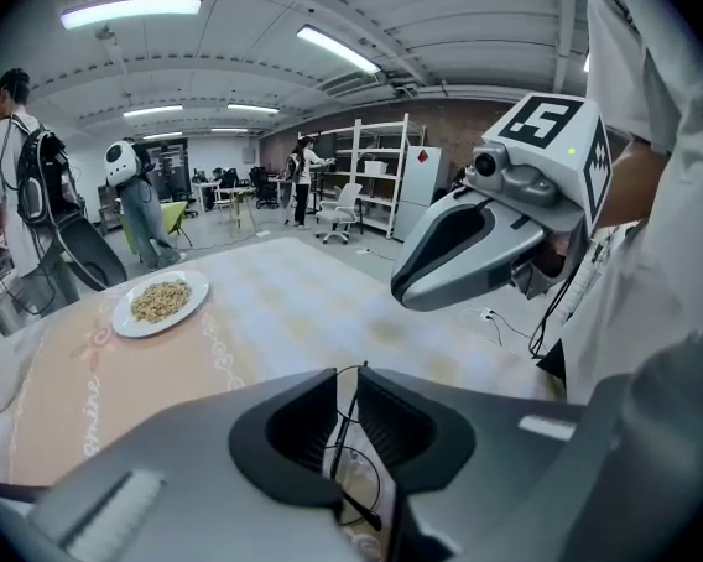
Q: Could you work out the distance between the spot at 348,277 and the spot at 288,357? (in meters)
A: It comes to 0.17 meters.
Q: Figure out whether the spot at 422,126 or the spot at 510,334 is nearer the camera.
A: Looks like the spot at 510,334.
Q: Is the spot at 348,277 more in the foreground than the spot at 237,213? Write 1 for yes and 0 for no.
A: 1
Q: Does the camera see the spot at 284,269 at a greater distance than the spot at 390,187? Write 1 for yes and 0 for no.
A: 0
Q: How much distance separates the camera from the spot at 288,357? (in meters)
A: Somewhere near 0.17 meters.
Q: From the spot at 284,269, how far is the spot at 510,334? (in meters)
A: roughly 1.91 meters
